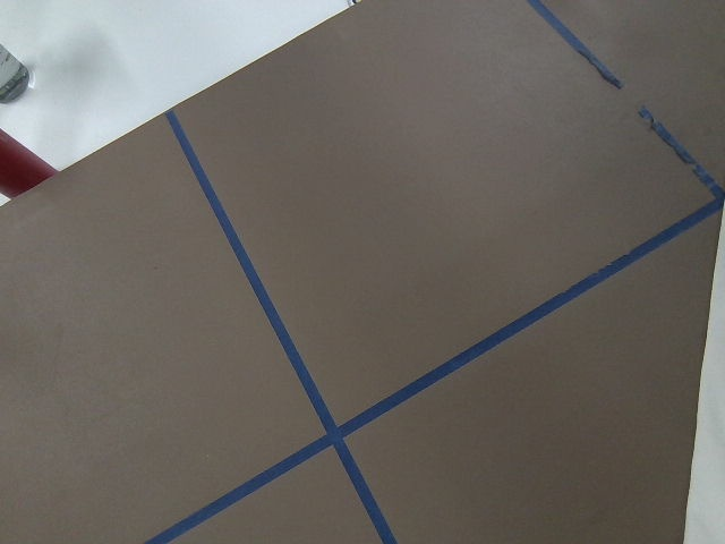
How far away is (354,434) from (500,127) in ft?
1.064

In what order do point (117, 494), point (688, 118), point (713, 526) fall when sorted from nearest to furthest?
1. point (713, 526)
2. point (117, 494)
3. point (688, 118)

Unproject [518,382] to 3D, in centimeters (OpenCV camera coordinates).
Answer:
(13.0, 9.0, 44.3)

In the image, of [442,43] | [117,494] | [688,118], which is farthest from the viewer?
[442,43]

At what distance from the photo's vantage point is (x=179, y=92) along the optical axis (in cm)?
72.2

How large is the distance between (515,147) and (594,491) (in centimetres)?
31.1

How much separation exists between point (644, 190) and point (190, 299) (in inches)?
17.16

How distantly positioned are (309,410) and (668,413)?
29.3cm

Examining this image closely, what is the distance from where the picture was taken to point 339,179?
530 millimetres

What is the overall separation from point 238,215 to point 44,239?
8.50 inches

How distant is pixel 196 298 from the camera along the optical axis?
0.512 m

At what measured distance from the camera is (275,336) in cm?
48.8

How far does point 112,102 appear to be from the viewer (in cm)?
73.4

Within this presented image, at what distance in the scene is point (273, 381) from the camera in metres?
0.474

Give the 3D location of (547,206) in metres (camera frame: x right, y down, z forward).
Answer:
(0.171, -0.063, 0.488)

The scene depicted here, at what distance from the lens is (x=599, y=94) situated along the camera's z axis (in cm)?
51.6

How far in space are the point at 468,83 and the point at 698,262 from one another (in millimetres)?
275

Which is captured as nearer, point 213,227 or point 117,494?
point 117,494

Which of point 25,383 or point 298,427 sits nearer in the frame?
point 298,427

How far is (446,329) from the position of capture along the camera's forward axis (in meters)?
0.466

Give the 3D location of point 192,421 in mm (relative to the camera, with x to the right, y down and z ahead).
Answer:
(-154, 131, 473)

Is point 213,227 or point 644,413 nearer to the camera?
point 644,413

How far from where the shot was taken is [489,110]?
52.9 centimetres
